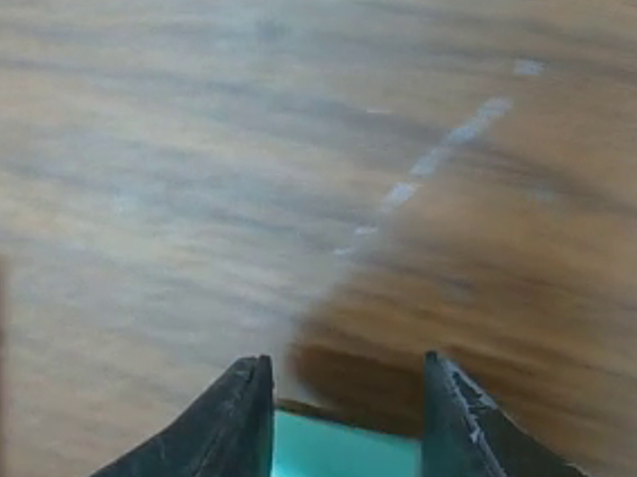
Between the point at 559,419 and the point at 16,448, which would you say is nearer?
the point at 559,419

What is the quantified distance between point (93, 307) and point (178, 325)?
0.018 metres

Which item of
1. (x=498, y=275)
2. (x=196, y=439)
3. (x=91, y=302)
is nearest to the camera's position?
(x=196, y=439)

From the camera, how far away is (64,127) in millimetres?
162

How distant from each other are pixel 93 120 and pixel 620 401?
10.3cm

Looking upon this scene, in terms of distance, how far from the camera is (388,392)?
0.155 metres

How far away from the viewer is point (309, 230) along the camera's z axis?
0.152 m

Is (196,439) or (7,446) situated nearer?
(196,439)

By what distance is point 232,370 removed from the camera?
0.442 feet

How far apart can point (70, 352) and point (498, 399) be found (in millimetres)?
82

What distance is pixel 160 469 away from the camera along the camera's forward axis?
0.308 ft

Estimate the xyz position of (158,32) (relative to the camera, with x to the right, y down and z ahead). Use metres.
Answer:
(-0.027, -0.035, 0.153)

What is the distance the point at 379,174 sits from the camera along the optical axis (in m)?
0.147

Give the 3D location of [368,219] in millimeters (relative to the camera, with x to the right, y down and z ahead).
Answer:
(8, -3, 149)

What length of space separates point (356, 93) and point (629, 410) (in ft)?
0.225

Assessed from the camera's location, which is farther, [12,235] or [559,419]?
[12,235]

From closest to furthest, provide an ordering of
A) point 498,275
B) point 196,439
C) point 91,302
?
point 196,439, point 498,275, point 91,302

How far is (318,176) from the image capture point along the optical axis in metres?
0.150

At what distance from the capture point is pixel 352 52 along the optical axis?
5.65 inches

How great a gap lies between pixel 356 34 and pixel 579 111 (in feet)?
0.122

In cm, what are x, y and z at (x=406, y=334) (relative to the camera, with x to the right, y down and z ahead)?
(1.5, 1.6, 15.1)

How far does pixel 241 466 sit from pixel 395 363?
50mm

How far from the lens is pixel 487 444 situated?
0.327 feet
